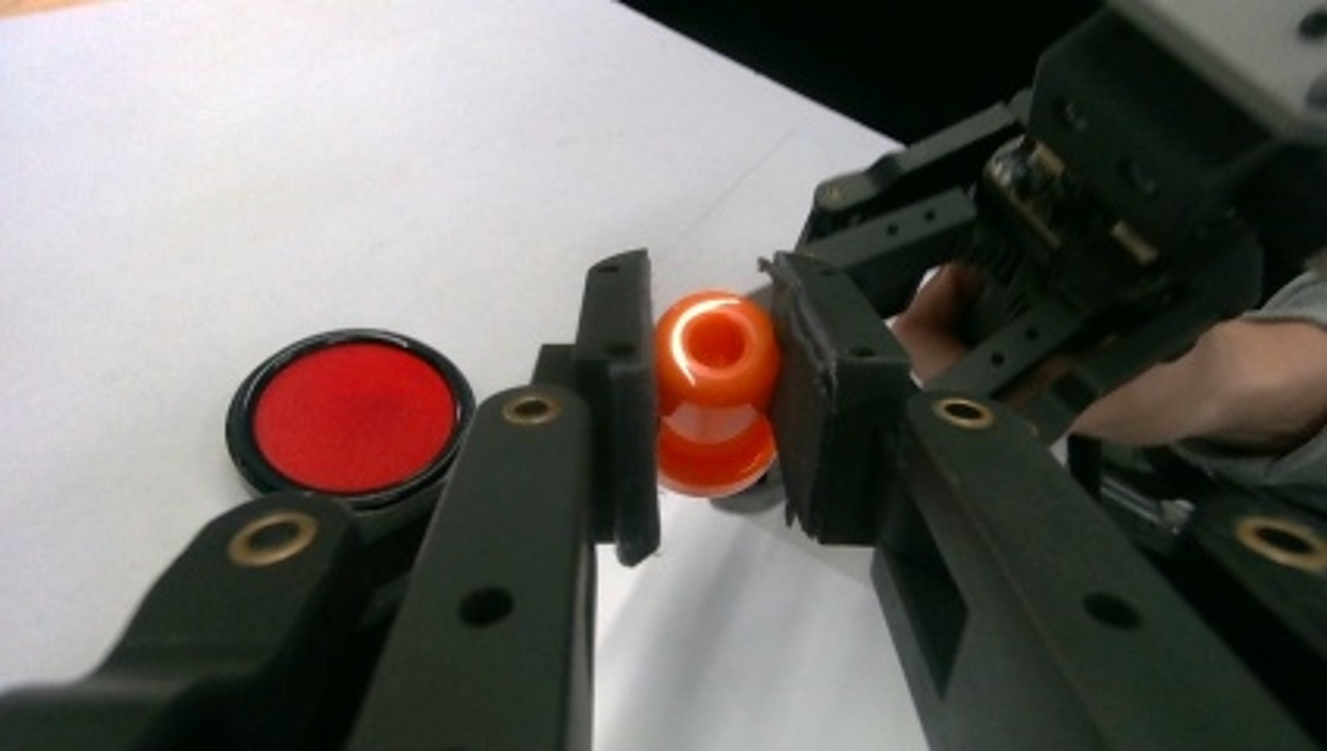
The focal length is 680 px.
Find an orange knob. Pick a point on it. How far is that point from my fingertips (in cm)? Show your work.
Where the fingertips would meet: pixel (693, 346), depth ≈ 10.8 cm
Orange knob: pixel (715, 352), depth ≈ 10.4 cm
Ahead = object depth - fingertip depth = 10.4 - 10.8 = -0.4 cm
Right of the fingertips ≈ 0.3 cm
Down from the fingertips ≈ 0.1 cm
Distance = √(ahead² + right² + down²) = √((-0.4)² + 0.3² + 0.1²) = 0.5 cm
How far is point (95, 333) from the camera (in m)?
0.210
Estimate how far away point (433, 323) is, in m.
0.250
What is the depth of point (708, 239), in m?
0.334
